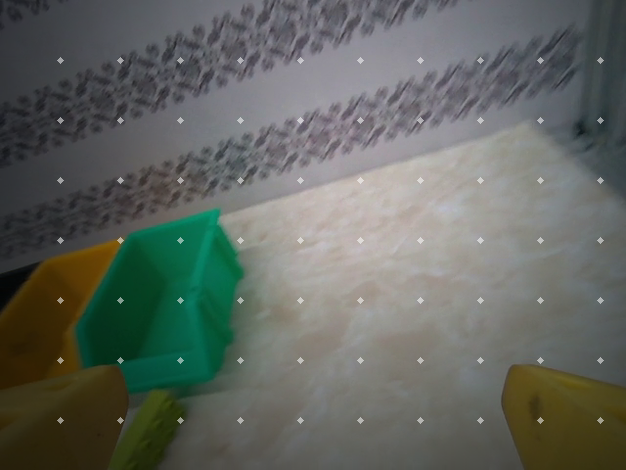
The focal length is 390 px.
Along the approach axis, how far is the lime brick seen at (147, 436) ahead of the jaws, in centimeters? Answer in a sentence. The forward distance from the fingertips along the approach axis to the lime brick seen at (147, 436) is 13.3 centimetres.
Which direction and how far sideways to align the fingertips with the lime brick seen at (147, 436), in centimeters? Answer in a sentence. The TCP must translate sideways to align with the lime brick seen at (147, 436), by 13.0 centimetres left.
